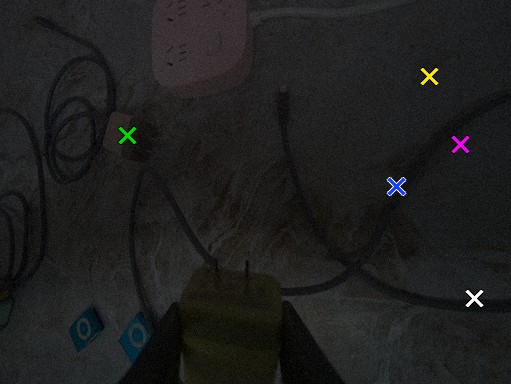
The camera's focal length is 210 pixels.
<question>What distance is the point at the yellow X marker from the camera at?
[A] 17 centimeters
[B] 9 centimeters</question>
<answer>[A] 17 centimeters</answer>
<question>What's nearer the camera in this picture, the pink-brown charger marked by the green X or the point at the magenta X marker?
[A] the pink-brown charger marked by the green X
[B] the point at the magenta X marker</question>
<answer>[B] the point at the magenta X marker</answer>
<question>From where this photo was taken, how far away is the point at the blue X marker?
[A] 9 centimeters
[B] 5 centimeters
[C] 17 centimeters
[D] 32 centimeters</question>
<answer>[C] 17 centimeters</answer>
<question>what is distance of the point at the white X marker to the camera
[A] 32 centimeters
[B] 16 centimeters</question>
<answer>[B] 16 centimeters</answer>
